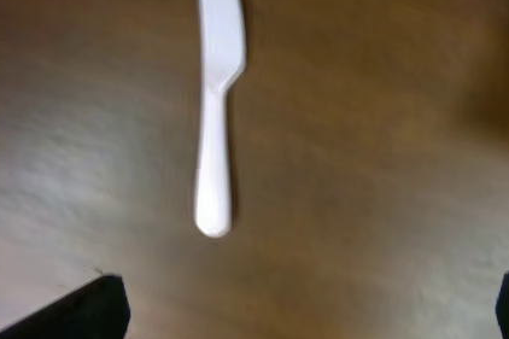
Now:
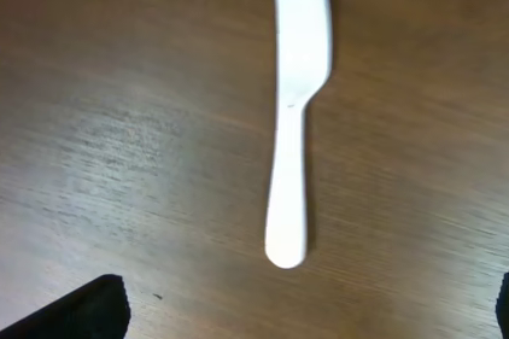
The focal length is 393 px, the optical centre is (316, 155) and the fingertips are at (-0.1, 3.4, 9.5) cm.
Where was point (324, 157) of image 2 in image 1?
[244, 136]
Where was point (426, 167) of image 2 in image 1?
[328, 143]
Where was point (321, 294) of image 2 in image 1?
[245, 260]
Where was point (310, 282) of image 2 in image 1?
[235, 249]
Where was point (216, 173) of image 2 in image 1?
[152, 151]
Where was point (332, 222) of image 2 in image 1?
[253, 194]
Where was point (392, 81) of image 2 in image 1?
[296, 71]
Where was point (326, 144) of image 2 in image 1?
[245, 124]
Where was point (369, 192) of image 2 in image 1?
[283, 167]
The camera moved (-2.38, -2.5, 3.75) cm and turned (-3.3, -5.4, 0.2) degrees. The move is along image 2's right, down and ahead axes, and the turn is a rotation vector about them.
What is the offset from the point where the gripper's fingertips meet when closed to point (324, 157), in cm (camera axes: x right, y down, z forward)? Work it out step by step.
Match in image 1: (244, 136)
Lens distortion: small
With the camera's turn undone = (244, 136) rotated by (3.3, 5.4, -0.2) degrees = (281, 114)
Parallax in x = 281 − 324 = -43 px
Pixels from centre = 281 − 316 = -35 px
Depth = (focal length × move right − pixels from centre × move ahead) ÷ parallax = (393 × (-2.38) − (-35) × 3.75) ÷ (-43) = (-935.34 − (-131.25)) ÷ (-43) = -804.09 ÷ (-43) = 18.7 cm
Right of the camera = (x − centre x) × depth ÷ focal length = (324 − 316) × 18.7 ÷ 393 = 0.4 cm
Down from the camera = (y − centre y) × depth ÷ focal length = (157 − 155) × 18.7 ÷ 393 = 0.1 cm
Offset = (right, down, depth) − fingertips = (0.4, 0.1, 18.7) − (-0.1, 3.4, 9.5) = (0.5, -3.3, 9.2) cm
Between the fingers? no
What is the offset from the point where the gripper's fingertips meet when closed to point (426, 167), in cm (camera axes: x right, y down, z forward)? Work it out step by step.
Match in image 1: (328, 143)
Lens distortion: small
With the camera's turn undone = (328, 143) rotated by (3.3, 5.4, -0.2) degrees = (365, 120)
Parallax in x = 365 − 426 = -61 px
Pixels from centre = 365 − 316 = 49 px
Depth = (focal length × move right − pixels from centre × move ahead) ÷ parallax = (393 × (-2.38) − 49 × 3.75) ÷ (-61) = (-935.34 − 183.75) ÷ (-61) = -1119.09 ÷ (-61) = 18.3 cm
Right of the camera = (x − centre x) × depth ÷ focal length = (426 − 316) × 18.3 ÷ 393 = 5.1 cm
Down from the camera = (y − centre y) × depth ÷ focal length = (167 − 155) × 18.3 ÷ 393 = 0.6 cm
Offset = (right, down, depth) − fingertips = (5.1, 0.6, 18.3) − (-0.1, 3.4, 9.5) = (5.2, -2.8, 8.8) cm
Between the fingers? no
